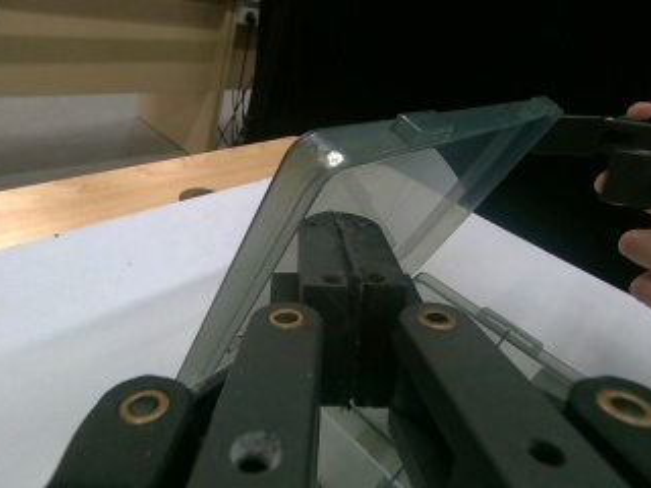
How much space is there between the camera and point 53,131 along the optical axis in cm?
173.7

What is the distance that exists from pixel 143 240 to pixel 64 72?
1273 millimetres

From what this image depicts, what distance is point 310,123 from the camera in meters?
1.313

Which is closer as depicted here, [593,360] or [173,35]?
[593,360]

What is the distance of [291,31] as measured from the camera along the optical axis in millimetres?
1278

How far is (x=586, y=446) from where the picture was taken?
50mm

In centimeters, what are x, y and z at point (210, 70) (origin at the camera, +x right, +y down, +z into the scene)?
(-44.1, -66.5, 165.2)

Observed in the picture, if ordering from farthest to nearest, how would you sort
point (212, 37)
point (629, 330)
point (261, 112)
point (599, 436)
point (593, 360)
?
1. point (212, 37)
2. point (261, 112)
3. point (629, 330)
4. point (593, 360)
5. point (599, 436)

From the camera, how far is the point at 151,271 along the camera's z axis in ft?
0.950

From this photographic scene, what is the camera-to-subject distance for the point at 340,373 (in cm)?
7.9

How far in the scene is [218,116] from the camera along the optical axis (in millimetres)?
1759

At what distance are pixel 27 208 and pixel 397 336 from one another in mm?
366

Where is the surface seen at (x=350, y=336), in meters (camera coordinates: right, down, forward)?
(0.004, 0.016, 0.078)

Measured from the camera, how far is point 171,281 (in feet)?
0.942

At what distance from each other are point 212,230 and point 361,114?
2.962ft

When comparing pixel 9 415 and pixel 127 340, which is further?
pixel 127 340

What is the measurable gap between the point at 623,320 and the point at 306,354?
1.460 ft
